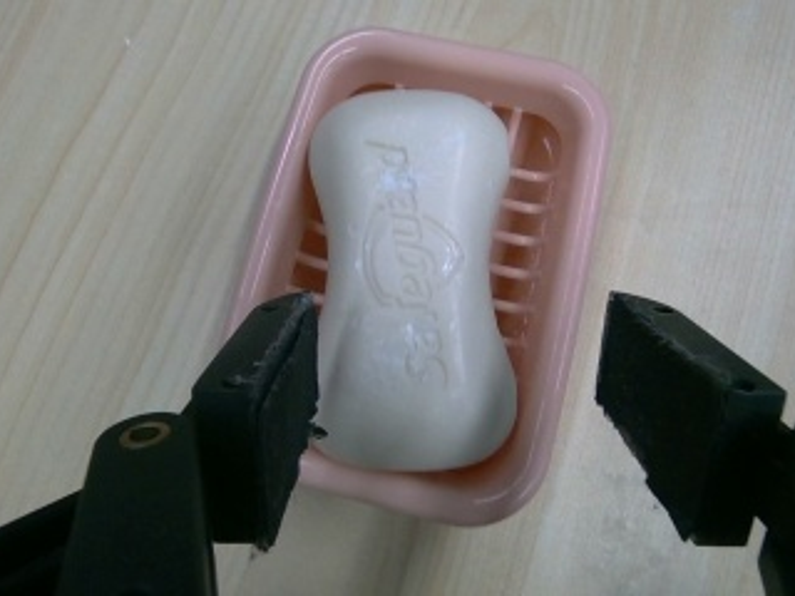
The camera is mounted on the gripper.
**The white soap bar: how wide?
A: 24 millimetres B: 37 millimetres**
B

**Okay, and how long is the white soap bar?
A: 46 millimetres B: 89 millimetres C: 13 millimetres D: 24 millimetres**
B

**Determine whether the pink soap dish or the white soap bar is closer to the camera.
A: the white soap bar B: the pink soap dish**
A

